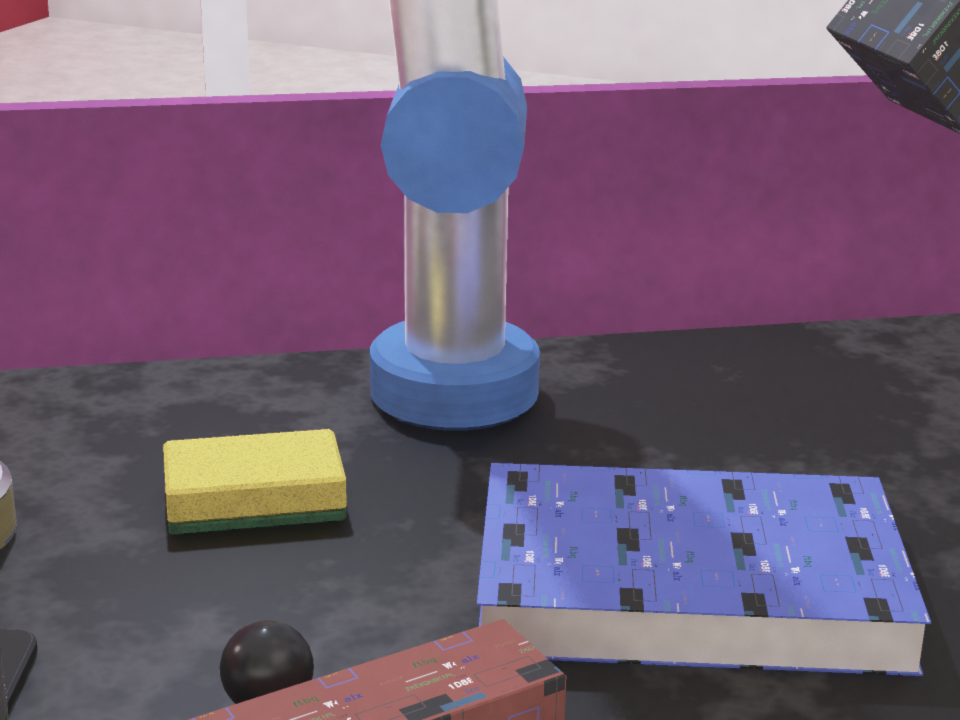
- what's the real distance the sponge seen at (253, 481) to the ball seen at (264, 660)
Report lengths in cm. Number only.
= 17.3
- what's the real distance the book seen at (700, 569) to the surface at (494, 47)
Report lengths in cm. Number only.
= 31.4
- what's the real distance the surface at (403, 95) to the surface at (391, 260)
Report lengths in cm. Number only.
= 35.3
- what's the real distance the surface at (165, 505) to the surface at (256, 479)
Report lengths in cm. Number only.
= 6.0
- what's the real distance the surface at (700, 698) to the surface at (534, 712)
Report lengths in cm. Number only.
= 8.7
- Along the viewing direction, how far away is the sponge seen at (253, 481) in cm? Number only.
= 84.1
